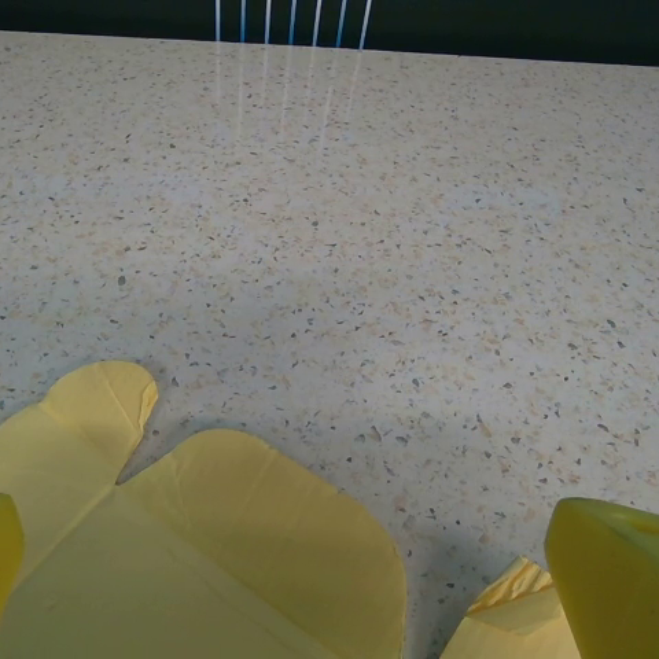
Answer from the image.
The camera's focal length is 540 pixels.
Question: Depth to the paper box at (x=180, y=551), please. Answer in centimetres.
Answer: 15.6 cm

Question: lateral delta fingertips to the paper box at (x=180, y=551)
Answer in centimetres.
Answer: left by 3.0 cm

Question: For the tool to point directly at the paper box at (x=180, y=551), does it move up or down in the camera picture?
Answer: down

